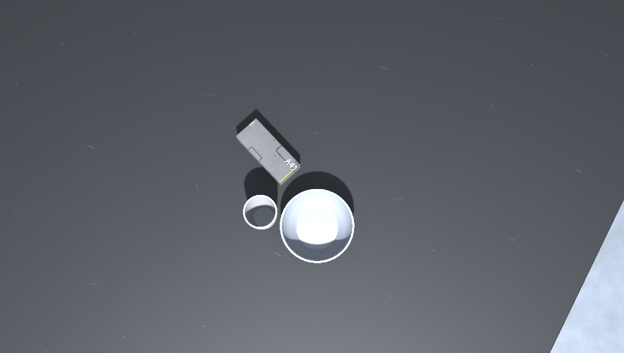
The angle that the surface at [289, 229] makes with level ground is 59 degrees.
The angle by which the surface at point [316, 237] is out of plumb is 90 degrees.
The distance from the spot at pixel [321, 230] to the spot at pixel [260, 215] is 99 millimeters.
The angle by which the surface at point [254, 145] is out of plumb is 90 degrees.
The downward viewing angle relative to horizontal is 79 degrees.
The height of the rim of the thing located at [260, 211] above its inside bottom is 65 millimeters.
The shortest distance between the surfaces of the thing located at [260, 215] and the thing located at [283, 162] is 35 millimeters.
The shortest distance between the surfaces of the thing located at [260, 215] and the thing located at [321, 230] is 6 millimeters.
